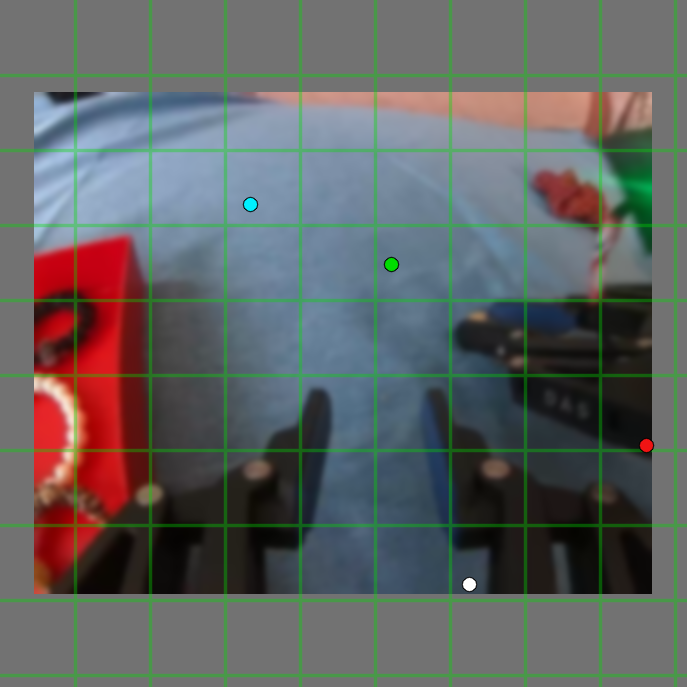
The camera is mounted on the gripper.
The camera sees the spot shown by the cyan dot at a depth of 25.0 cm.
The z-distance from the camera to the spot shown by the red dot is 8.3 cm.
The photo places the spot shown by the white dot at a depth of 12.0 cm.
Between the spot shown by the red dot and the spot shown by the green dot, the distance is 18.3 cm.
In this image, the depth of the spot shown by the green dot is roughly 23.0 cm.
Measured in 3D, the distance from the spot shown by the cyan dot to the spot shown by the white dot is 26.9 cm.
